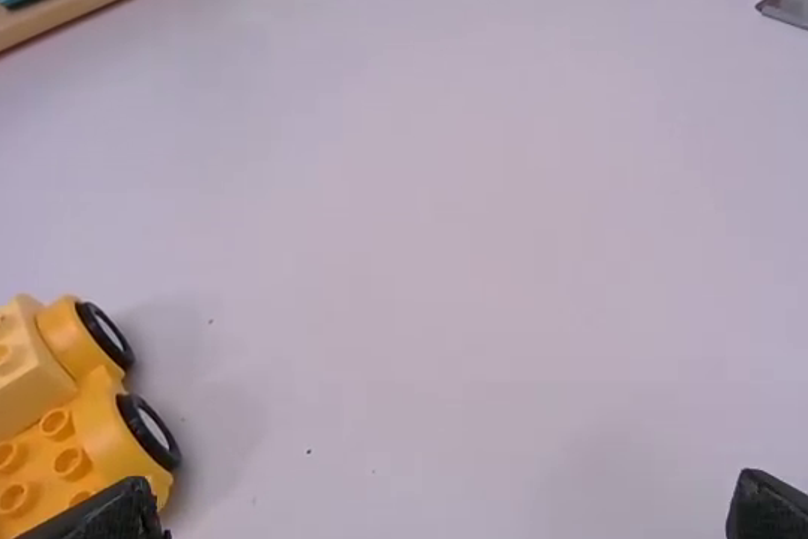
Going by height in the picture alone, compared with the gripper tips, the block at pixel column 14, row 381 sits higher.
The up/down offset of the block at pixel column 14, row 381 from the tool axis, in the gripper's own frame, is 2.3 centimeters down.
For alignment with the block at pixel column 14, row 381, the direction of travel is left.
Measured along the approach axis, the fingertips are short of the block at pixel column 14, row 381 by 6.7 centimeters.
